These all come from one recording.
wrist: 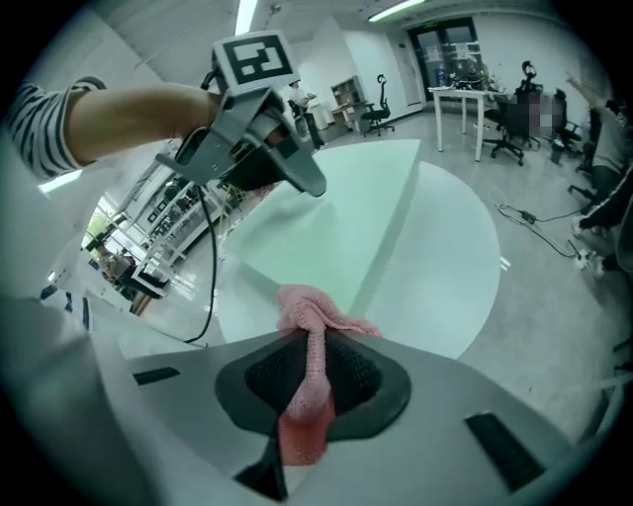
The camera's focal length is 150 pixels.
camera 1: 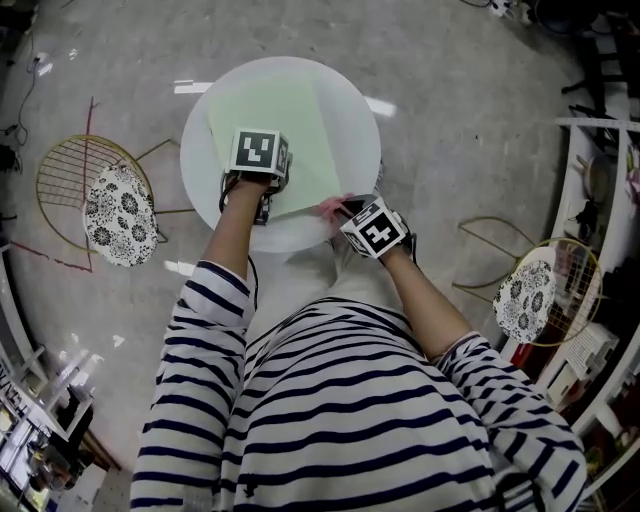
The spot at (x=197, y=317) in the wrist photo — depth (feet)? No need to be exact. approximately 4ft
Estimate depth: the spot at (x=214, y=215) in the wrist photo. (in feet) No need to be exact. approximately 9ft
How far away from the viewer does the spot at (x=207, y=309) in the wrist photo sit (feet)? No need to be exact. approximately 4ft
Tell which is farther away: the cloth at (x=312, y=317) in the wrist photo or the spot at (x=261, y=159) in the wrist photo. the spot at (x=261, y=159) in the wrist photo
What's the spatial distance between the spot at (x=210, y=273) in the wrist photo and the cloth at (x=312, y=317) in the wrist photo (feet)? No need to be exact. approximately 7ft
